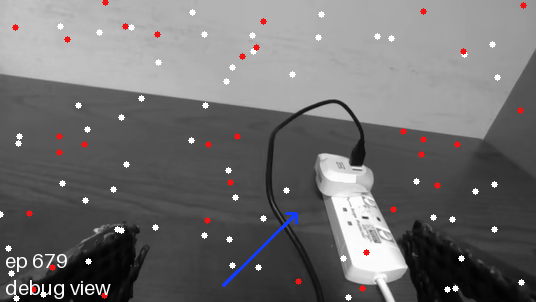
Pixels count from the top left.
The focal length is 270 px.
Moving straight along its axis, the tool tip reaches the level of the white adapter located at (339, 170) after 22.8 cm.
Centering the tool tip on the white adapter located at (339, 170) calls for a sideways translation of 9.1 cm right.
